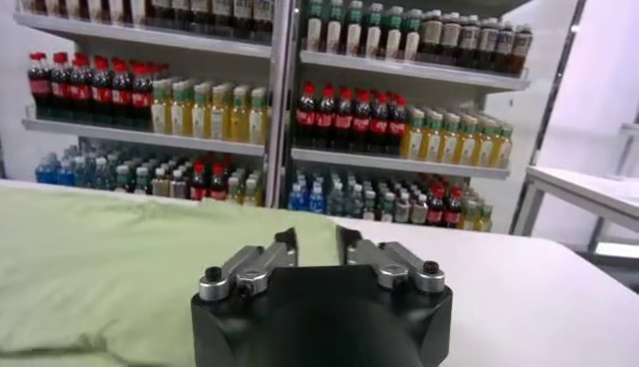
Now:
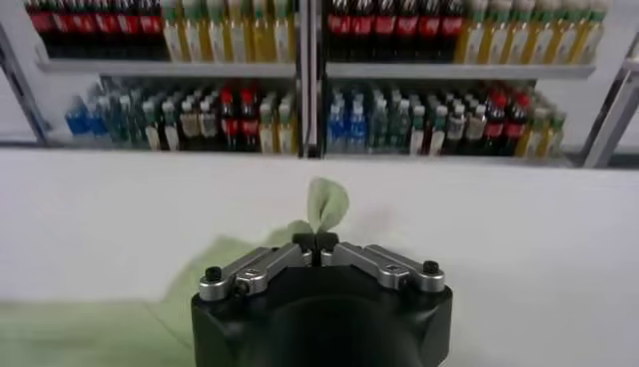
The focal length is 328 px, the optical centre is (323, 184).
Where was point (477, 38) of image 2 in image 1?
[417, 139]
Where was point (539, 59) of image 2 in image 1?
[466, 161]
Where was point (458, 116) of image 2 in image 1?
[403, 201]
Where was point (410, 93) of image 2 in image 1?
[364, 179]
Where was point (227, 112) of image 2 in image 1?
[197, 180]
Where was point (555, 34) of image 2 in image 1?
[477, 143]
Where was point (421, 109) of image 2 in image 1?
[372, 193]
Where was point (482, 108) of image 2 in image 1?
[424, 196]
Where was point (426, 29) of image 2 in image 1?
[376, 128]
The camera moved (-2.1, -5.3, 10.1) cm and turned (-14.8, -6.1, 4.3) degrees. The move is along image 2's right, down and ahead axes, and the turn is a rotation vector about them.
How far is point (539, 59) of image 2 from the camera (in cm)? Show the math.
In image 1: (466, 161)
Lens distortion: small
With the camera's turn undone = (466, 161) rotated by (14.8, 6.1, -4.3) degrees = (514, 55)
Parallax in x = 514 - 539 = -25 px
Pixels from centre = 514 - 323 = 191 px
Depth = (focal length * move right - pixels from centre * move ahead) / parallax = (328 * (-2.1) - 191 * 10.1) / (-25) = (-688.8 - 1929.1) / (-25) = -2617.9 / (-25) = 104.7 cm
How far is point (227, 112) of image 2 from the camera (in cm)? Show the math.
In image 1: (197, 180)
Lens distortion: small
With the camera's turn undone = (197, 180) rotated by (14.8, 6.1, -4.3) degrees = (229, 103)
Parallax in y = 103 - 112 = -9 px, too small to triangulate
Depth by eye: about 117.2 cm
